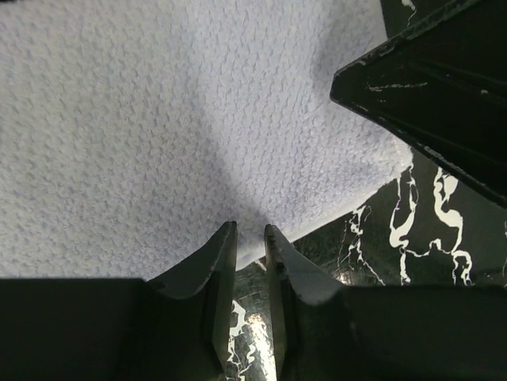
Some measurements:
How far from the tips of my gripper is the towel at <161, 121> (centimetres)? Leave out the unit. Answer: 7
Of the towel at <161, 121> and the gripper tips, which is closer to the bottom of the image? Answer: the gripper tips
